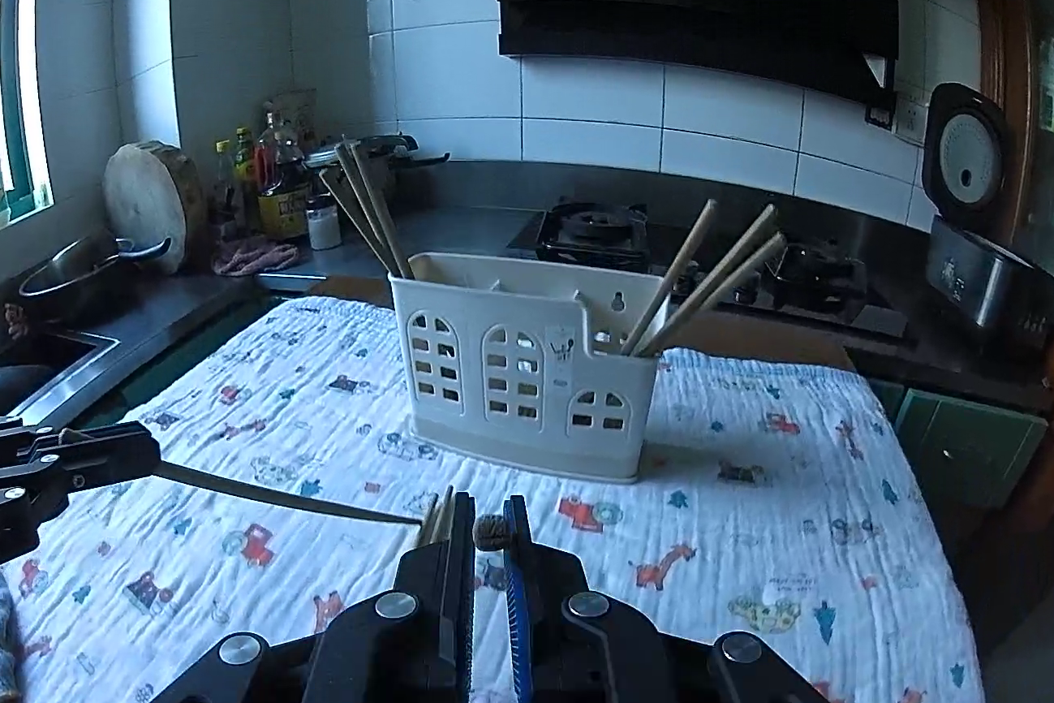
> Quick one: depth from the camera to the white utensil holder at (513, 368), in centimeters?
about 34.6 cm
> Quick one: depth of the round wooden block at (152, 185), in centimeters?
about 77.5 cm
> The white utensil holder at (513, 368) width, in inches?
about 7.4 in
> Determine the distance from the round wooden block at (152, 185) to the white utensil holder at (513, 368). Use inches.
about 34.8 in
